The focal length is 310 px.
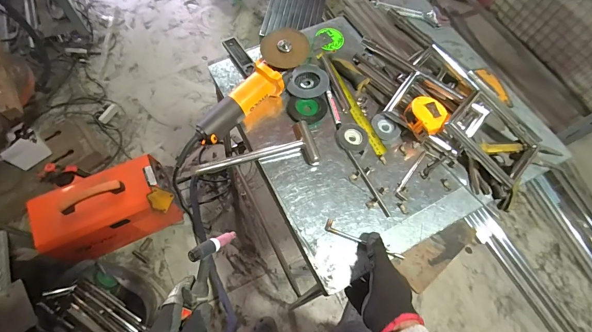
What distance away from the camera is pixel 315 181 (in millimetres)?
606

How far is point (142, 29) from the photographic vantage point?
6.375 feet

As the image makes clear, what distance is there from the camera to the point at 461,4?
2.295m

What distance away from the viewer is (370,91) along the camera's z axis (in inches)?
27.97

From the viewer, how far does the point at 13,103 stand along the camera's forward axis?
3.185 ft

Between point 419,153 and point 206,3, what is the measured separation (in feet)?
6.533

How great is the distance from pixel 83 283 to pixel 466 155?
131.6 cm

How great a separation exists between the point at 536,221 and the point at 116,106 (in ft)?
7.549

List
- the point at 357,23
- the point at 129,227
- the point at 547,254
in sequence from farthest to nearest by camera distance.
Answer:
the point at 547,254 > the point at 129,227 > the point at 357,23

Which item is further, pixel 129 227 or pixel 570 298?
pixel 570 298

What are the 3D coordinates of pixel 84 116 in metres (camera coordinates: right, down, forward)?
(-1.127, -0.263, 1.588)

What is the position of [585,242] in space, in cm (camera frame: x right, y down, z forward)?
(142.5, 38.1, 160.8)

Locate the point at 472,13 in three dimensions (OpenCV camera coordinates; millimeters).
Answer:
(1168, -1017, 2129)

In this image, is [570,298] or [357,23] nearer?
[357,23]

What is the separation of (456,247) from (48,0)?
244.2 cm

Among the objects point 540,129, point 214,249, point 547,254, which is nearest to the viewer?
point 214,249

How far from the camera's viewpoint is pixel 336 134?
64.8 cm

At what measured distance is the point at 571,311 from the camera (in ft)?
4.807

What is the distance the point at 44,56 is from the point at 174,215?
1219mm

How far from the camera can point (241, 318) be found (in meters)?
1.288

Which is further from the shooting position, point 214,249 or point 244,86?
point 244,86

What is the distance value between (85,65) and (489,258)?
2410mm

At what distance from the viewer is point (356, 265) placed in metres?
0.545
